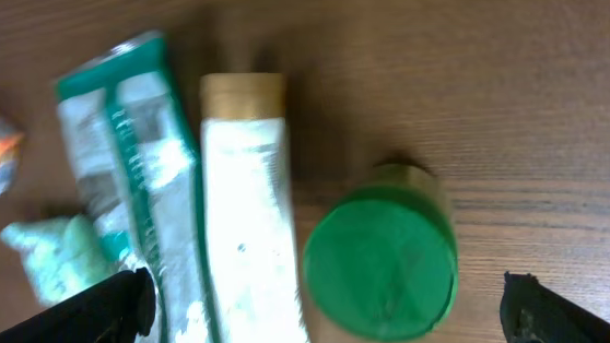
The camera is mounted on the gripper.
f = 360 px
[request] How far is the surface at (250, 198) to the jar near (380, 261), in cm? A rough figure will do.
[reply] Approx. 9 centimeters
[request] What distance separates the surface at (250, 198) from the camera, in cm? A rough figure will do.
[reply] Approx. 21 centimeters
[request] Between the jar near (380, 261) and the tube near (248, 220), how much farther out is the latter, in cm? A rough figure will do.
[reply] Approx. 7 centimeters
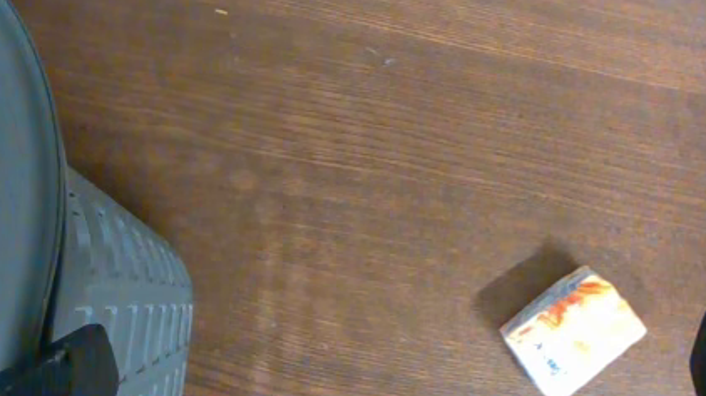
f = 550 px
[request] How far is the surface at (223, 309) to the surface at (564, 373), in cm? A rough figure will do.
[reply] Approx. 22 centimeters
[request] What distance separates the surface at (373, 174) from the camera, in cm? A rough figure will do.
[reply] Approx. 38 centimeters
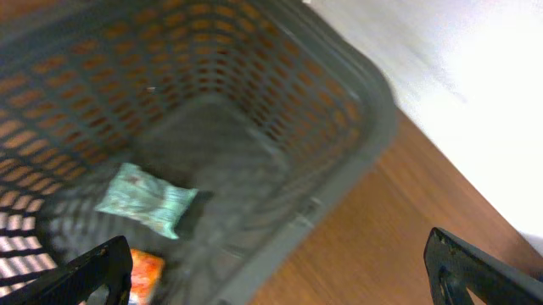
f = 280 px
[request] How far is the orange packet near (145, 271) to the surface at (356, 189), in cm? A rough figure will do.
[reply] Approx. 39 centimeters
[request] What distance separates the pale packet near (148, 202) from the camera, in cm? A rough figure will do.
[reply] Approx. 41 centimeters
